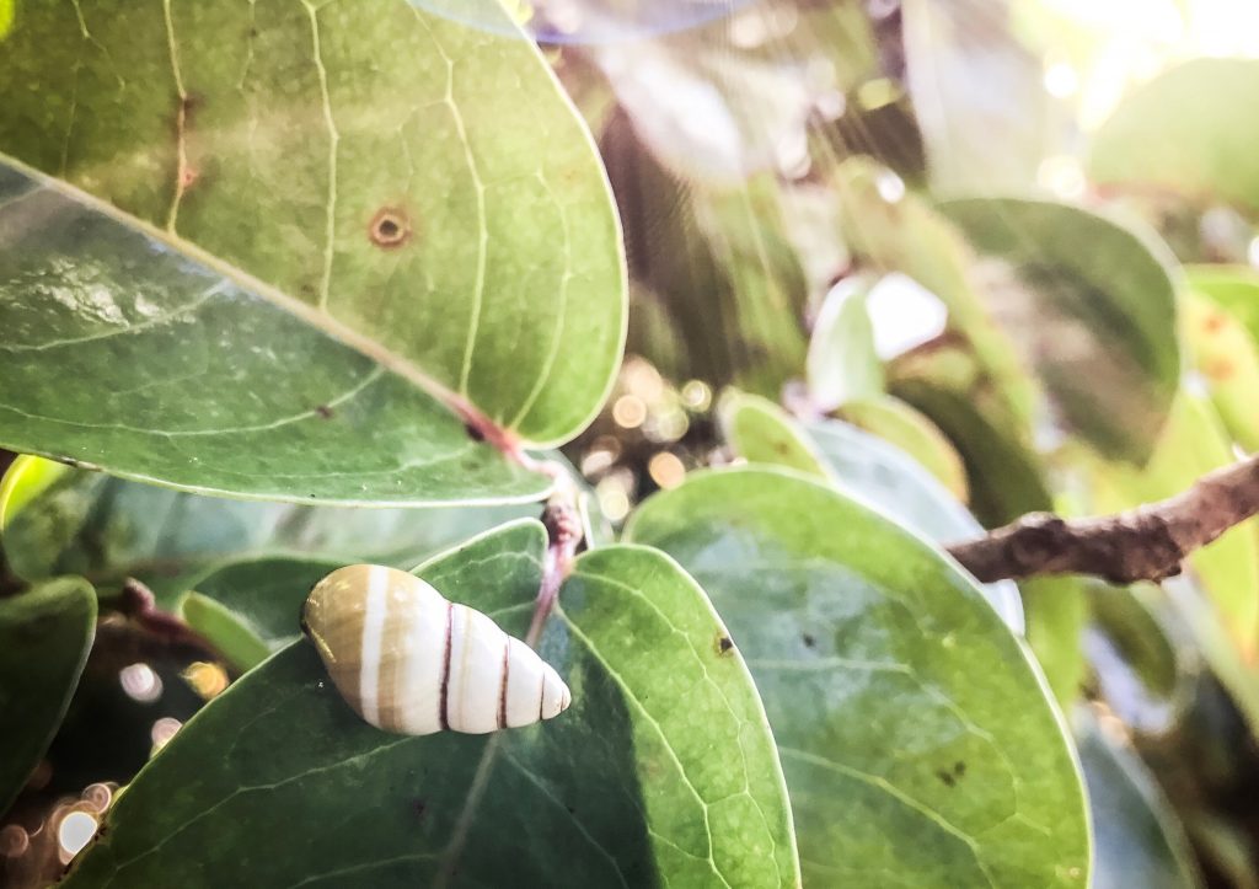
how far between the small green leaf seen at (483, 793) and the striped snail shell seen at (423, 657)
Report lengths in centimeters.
1.1 cm
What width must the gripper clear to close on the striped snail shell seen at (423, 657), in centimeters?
0.9 cm
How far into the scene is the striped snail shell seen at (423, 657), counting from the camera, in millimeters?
83 mm
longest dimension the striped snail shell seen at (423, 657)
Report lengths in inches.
0.7 in
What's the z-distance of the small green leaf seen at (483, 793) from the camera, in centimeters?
8.6 cm
